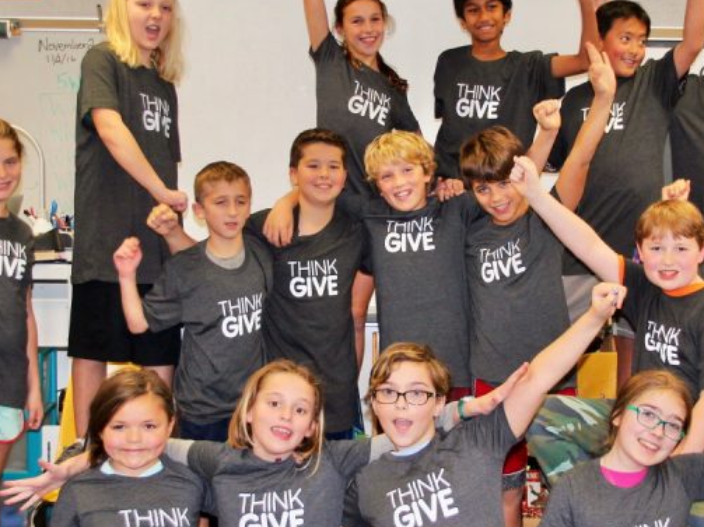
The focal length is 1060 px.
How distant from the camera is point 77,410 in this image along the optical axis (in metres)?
3.20

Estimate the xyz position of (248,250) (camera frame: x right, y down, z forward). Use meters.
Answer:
(-0.29, -0.03, 3.03)

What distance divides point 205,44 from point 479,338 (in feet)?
6.67

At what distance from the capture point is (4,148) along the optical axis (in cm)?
318

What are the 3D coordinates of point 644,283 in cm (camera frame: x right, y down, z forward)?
(76, 5, 273)

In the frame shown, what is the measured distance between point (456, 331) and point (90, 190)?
1.14m

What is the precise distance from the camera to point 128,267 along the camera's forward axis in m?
2.93

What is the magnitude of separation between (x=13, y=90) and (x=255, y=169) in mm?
1039

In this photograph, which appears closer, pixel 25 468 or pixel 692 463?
pixel 692 463

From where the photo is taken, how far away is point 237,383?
293 centimetres

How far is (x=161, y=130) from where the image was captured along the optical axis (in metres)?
3.21

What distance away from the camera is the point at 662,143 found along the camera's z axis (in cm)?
336

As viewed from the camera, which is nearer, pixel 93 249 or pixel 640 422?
pixel 640 422

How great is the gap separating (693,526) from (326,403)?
105cm

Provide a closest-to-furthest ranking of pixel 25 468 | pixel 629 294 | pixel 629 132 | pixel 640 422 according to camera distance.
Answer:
pixel 640 422, pixel 629 294, pixel 629 132, pixel 25 468

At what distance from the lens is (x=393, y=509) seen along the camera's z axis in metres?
2.26

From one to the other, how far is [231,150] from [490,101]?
126 centimetres

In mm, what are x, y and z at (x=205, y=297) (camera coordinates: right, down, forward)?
(-400, 93, 2936)

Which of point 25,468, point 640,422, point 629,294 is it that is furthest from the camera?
point 25,468

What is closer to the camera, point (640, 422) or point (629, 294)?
point (640, 422)

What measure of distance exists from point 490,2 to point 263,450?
1.89 meters

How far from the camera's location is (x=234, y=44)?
171 inches

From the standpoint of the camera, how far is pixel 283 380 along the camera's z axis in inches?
93.6
